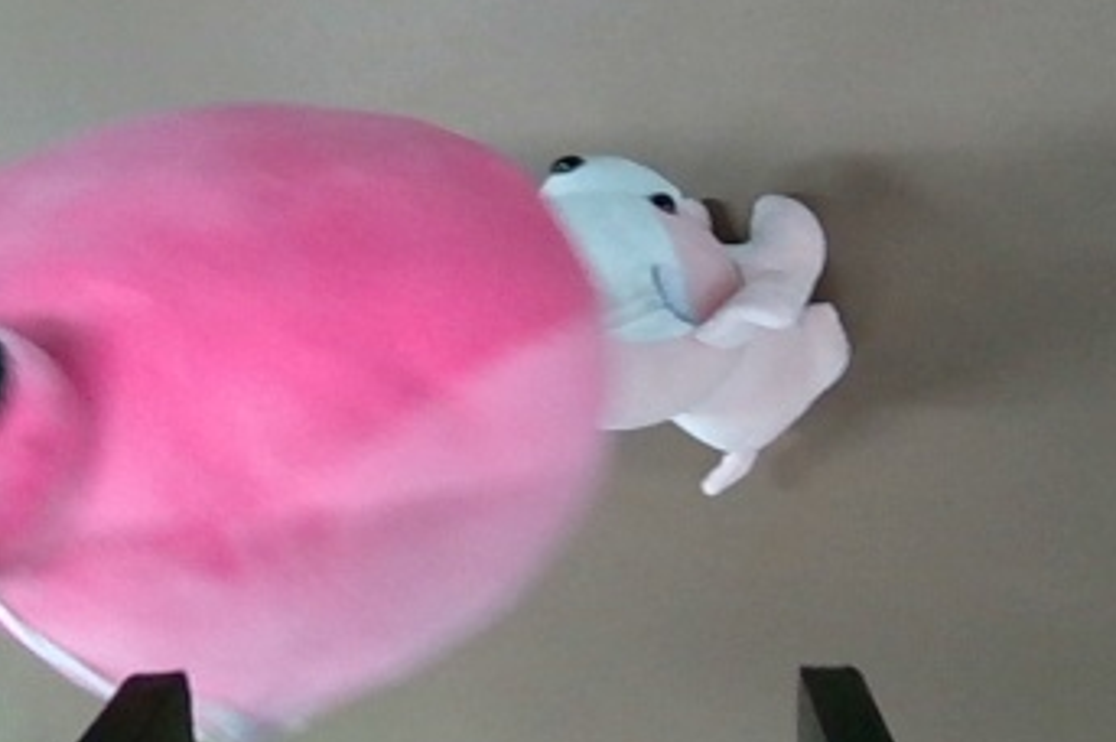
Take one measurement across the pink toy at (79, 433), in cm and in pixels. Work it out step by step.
Real span ≈ 13.1 cm
Endpoints: (46, 655), (125, 127)
Apparent span = √((125 - 46)² + (655 - 127)²) = 534 px
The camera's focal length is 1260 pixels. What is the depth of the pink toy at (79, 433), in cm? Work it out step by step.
Depth = focal length · real span / apparent span = 1260 · 13.1 / 534 = 30.9 cm
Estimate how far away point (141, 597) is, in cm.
28.2
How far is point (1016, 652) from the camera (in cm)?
59.4
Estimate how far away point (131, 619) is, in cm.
28.2
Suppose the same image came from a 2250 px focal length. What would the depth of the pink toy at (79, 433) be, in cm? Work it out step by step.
Depth = focal length · real span / apparent span = 2250 · 13.1 / 534 = 55.2 cm
